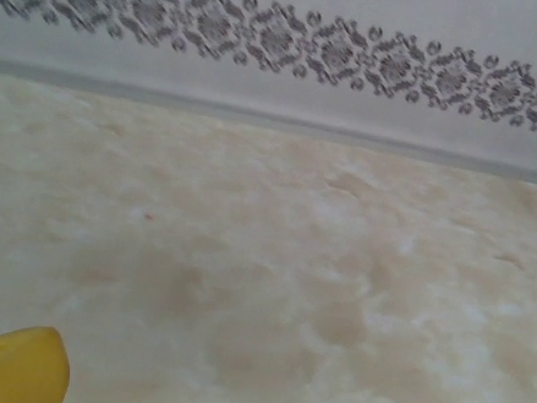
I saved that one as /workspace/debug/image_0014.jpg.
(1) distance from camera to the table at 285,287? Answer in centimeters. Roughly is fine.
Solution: 35 cm
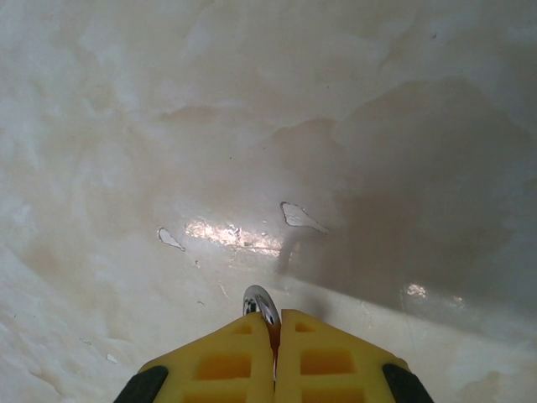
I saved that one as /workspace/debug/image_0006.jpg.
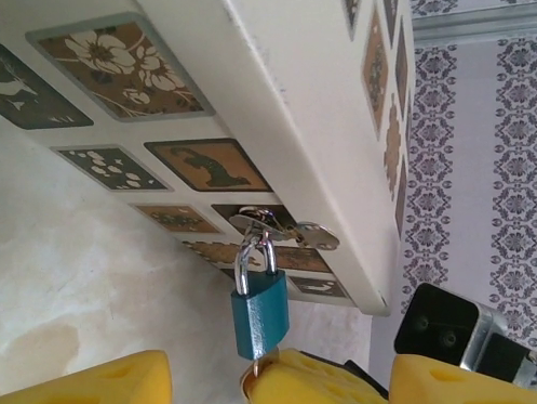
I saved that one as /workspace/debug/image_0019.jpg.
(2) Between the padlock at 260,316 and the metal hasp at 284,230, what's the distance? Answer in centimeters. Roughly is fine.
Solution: 3 cm
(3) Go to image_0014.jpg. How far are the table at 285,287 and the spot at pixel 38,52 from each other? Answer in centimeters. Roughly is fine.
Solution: 34 cm
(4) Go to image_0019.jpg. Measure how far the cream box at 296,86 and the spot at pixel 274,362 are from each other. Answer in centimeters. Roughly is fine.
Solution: 11 cm
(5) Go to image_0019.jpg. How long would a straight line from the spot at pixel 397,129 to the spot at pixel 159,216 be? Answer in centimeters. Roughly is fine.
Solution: 12 cm
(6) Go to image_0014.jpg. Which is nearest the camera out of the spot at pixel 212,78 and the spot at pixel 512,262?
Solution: the spot at pixel 512,262
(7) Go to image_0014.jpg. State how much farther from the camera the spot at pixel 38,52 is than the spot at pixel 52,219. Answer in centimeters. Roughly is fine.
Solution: 13 cm
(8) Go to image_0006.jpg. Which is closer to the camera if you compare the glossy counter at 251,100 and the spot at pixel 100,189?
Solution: the glossy counter at 251,100
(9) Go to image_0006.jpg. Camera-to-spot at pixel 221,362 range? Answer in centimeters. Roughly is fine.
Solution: 7 cm
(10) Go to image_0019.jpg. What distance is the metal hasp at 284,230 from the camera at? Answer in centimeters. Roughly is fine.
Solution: 15 cm
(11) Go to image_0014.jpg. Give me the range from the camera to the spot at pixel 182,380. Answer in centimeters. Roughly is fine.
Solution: 29 cm
